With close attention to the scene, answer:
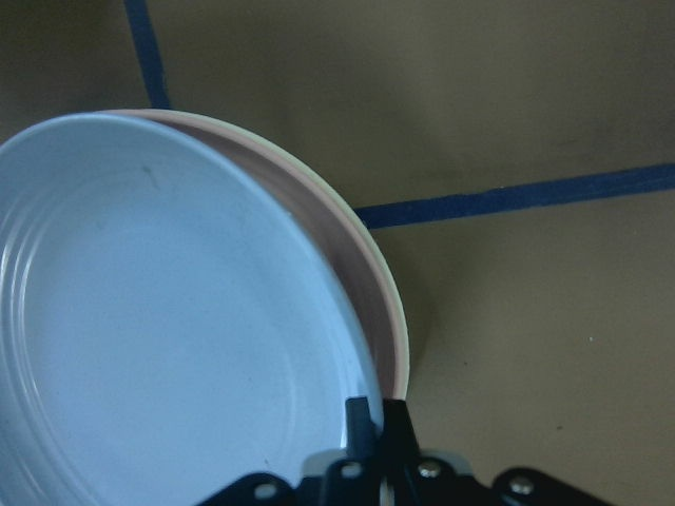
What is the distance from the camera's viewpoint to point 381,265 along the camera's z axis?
0.195 meters

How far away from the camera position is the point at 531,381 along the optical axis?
0.712 ft

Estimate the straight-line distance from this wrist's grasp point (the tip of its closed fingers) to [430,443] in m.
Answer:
0.088

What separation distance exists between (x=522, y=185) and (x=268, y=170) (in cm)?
10.1

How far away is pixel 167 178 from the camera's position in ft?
0.562

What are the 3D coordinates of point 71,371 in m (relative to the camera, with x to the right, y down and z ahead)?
(-0.119, 0.053, 0.212)

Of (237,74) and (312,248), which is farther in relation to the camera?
(237,74)

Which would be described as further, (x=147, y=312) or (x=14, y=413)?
(x=14, y=413)

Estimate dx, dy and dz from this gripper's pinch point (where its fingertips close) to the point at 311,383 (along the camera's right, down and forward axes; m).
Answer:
(-0.023, -0.011, 0.018)

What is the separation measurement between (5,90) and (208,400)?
0.166m

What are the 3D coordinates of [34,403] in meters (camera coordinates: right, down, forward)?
(-0.140, 0.070, 0.219)

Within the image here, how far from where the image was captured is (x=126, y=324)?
199 mm

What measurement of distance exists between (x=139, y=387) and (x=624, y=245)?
0.206 m

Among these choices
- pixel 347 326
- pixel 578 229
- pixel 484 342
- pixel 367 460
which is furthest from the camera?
pixel 484 342

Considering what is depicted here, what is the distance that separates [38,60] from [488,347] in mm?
234

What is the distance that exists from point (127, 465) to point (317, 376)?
105 mm

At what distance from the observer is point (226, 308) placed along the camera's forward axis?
0.605 ft

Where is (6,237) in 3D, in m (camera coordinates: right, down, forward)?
(-0.140, -0.005, 0.201)

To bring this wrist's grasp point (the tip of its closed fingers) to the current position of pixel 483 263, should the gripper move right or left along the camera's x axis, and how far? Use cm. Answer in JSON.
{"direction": "right", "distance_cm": 4.8}

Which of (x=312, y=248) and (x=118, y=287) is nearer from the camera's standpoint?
(x=312, y=248)

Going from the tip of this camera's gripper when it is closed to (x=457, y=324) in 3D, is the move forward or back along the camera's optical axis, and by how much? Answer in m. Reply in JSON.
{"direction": "forward", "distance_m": 0.055}

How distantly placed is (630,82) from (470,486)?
152 millimetres

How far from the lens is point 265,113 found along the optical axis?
20.1 centimetres

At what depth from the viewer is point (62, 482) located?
219 millimetres

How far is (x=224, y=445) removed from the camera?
0.196 m

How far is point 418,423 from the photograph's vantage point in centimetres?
23.2

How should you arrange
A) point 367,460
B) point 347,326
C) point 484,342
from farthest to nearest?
1. point 484,342
2. point 347,326
3. point 367,460
